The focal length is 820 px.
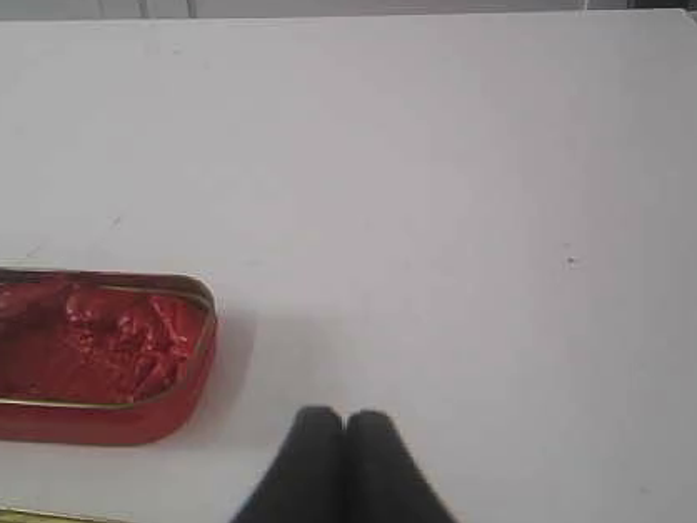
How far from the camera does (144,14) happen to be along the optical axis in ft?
2.836

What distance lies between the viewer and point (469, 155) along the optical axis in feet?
1.607

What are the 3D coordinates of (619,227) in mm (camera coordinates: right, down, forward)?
(140, -18, 426)

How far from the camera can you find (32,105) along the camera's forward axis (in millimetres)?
564

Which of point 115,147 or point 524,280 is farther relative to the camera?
point 115,147

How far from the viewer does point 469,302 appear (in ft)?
1.263

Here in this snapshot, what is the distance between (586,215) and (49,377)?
10.90 inches

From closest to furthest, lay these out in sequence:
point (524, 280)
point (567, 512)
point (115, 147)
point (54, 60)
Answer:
point (567, 512)
point (524, 280)
point (115, 147)
point (54, 60)

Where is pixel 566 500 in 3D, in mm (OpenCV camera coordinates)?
(78, 86, 298)

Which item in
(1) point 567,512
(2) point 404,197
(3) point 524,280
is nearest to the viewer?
(1) point 567,512

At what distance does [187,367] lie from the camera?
0.327 metres

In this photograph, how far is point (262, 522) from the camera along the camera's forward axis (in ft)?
0.272

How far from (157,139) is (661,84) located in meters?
0.334

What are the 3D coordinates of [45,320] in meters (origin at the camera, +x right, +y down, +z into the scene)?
(-0.134, 0.026, 0.365)

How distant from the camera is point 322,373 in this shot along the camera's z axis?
1.153 ft

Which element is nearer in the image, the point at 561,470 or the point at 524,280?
the point at 561,470

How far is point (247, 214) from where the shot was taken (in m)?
0.449

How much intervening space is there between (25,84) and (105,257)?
0.238m

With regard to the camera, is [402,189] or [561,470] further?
[402,189]

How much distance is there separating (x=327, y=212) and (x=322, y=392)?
0.436ft

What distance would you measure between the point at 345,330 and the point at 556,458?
0.357 feet

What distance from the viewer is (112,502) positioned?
30.3 centimetres
